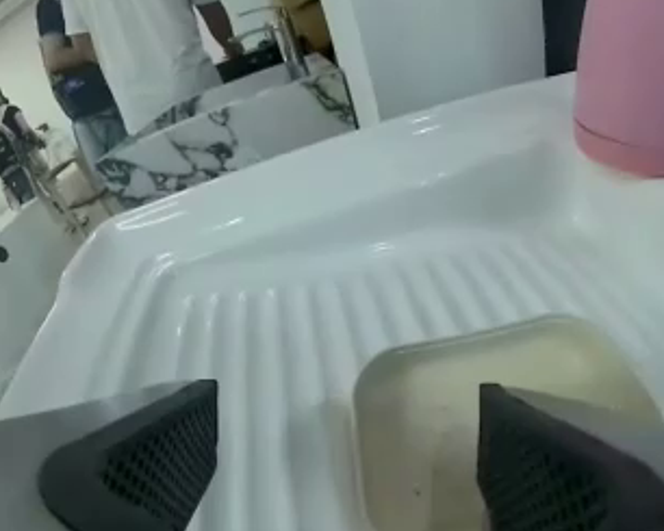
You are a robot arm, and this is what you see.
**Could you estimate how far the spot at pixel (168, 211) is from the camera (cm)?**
Approximately 22.8 centimetres

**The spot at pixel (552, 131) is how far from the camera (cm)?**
Approximately 18.8 centimetres

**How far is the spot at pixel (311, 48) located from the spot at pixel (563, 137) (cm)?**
Approximately 146.9 centimetres

